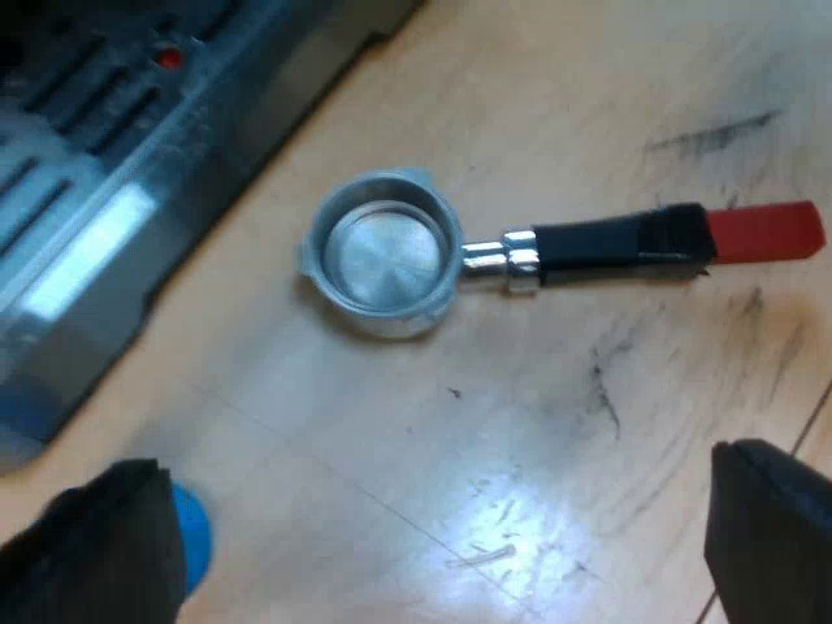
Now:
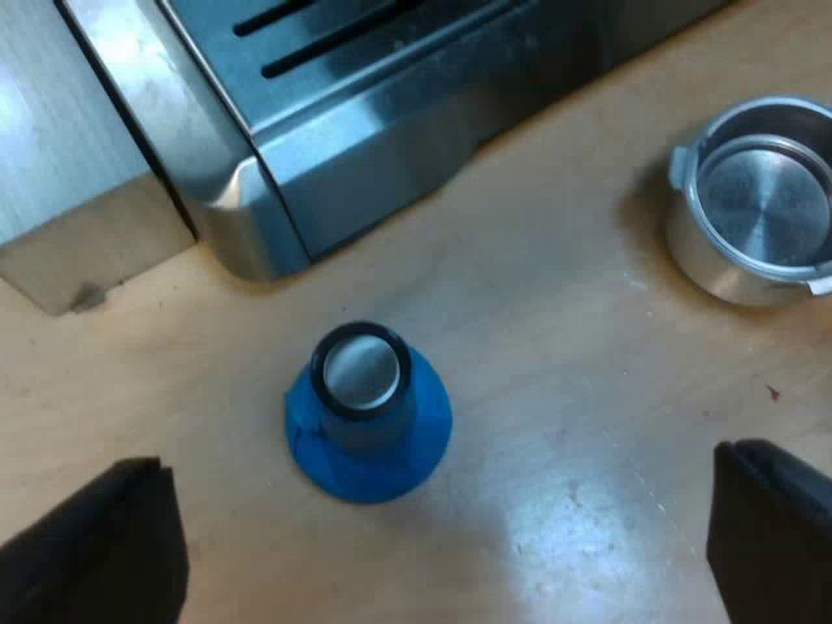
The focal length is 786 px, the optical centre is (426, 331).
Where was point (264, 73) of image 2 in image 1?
out of view
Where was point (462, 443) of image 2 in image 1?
[225, 535]
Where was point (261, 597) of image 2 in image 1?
out of view
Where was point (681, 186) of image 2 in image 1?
[307, 273]
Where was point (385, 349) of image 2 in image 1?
hidden
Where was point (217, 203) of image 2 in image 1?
out of view
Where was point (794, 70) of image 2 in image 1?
[394, 132]
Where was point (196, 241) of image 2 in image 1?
out of view
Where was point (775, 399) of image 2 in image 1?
[458, 397]
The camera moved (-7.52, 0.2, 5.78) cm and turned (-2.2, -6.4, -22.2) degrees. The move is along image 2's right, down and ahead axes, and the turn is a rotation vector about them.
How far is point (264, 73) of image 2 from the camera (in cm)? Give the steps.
Match in image 1: out of view, so can't triangulate
Estimated depth ≈ 22.3 cm
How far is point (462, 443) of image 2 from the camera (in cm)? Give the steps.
Match in image 1: (225, 535)
Lens distortion: small
Corrected for the turn = (225, 535) rotated by (2.2, 6.4, 22.2) degrees = (261, 428)
Parallax in x = 261 - 462 = -201 px
Pixels from centre = 261 - 426 = -165 px
Depth = (focal length * move right - pixels from centre * move ahead) / parallax = (786 * (-7.52) - (-165) * 5.78) / (-201) = (-5910.72 - (-953.7)) / (-201) = -4957.02 / (-201) = 24.7 cm
